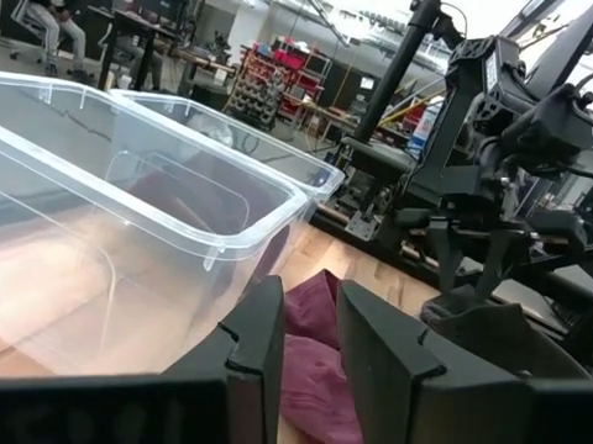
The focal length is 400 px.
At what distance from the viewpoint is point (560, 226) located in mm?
407

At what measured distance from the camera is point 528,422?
3.8 cm

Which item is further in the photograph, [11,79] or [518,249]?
[518,249]

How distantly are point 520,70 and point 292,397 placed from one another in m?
0.478

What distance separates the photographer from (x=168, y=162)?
0.414 metres

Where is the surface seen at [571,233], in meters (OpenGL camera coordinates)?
(0.269, -0.012, -0.402)

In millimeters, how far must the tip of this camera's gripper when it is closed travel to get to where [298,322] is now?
260

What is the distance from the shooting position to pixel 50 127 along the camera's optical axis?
355 millimetres

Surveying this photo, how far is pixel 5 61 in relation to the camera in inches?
113.16

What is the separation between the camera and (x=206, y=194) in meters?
0.415

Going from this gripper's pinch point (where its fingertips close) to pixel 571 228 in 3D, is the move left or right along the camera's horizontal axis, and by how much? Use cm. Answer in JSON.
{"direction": "right", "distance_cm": 26.4}

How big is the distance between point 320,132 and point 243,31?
1.481 meters

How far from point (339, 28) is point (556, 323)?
4.310 metres

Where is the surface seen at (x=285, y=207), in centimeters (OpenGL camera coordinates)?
(-0.8, 1.0, -28.9)

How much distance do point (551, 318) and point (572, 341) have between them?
0.119 m

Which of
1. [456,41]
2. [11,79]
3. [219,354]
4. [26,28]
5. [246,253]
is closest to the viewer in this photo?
[219,354]

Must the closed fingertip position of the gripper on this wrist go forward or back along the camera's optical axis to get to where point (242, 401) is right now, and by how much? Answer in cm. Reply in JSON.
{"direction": "back", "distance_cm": 6.9}

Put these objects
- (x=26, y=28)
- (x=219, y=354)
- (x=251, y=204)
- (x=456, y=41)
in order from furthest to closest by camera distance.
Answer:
1. (x=26, y=28)
2. (x=456, y=41)
3. (x=251, y=204)
4. (x=219, y=354)

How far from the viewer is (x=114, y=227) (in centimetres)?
21.4

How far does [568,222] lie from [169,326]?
1.279 ft

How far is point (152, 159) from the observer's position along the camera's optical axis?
417 millimetres

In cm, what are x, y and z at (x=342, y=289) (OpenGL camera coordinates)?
(1.1, -1.7, -9.9)

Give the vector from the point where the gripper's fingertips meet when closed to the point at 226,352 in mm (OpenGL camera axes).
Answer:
(-17, -1, 45)

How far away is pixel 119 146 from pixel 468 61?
1.813ft

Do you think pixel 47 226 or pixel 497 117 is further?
pixel 497 117

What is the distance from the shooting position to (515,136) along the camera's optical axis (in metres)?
0.412

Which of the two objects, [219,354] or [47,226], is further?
[47,226]
